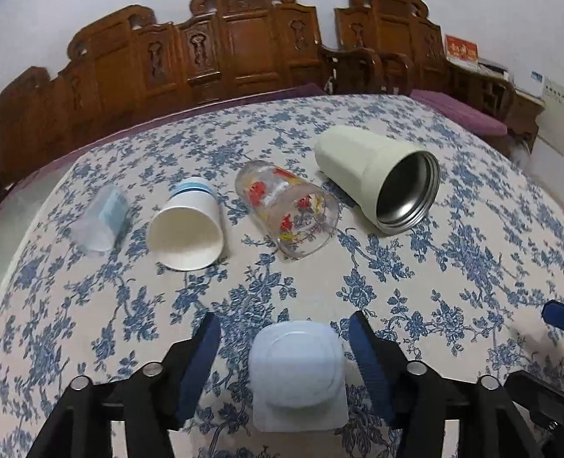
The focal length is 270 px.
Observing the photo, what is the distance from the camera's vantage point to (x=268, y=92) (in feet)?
3.870

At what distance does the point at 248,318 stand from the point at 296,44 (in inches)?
52.87

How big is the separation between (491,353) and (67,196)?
0.689 meters

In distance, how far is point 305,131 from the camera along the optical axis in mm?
468

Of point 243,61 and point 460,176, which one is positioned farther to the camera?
point 243,61

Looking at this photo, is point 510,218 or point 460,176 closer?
point 510,218

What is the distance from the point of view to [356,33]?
109.2cm

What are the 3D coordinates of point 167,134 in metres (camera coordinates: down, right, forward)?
(-0.221, -0.263, 0.543)

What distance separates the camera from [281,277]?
0.752 feet

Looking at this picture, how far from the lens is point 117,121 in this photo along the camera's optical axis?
1101mm

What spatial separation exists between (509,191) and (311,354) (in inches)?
16.66

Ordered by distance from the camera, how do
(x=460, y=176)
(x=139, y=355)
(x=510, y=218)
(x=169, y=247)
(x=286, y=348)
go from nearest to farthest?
(x=286, y=348) → (x=139, y=355) → (x=169, y=247) → (x=510, y=218) → (x=460, y=176)

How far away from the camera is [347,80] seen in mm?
902

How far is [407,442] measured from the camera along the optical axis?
0.140 feet

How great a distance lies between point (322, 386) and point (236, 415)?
83 mm

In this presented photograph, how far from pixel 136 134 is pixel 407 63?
0.870 metres

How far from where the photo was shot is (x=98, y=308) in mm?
212

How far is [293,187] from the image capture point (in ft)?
0.721

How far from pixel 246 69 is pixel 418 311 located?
129.5cm

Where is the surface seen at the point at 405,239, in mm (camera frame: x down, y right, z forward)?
(9, 126, 249)

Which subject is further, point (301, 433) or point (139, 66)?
point (139, 66)

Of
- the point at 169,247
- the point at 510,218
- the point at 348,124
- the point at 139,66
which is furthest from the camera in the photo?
the point at 139,66

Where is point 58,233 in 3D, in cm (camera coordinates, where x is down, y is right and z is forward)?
(-0.3, -36.4, 31.8)
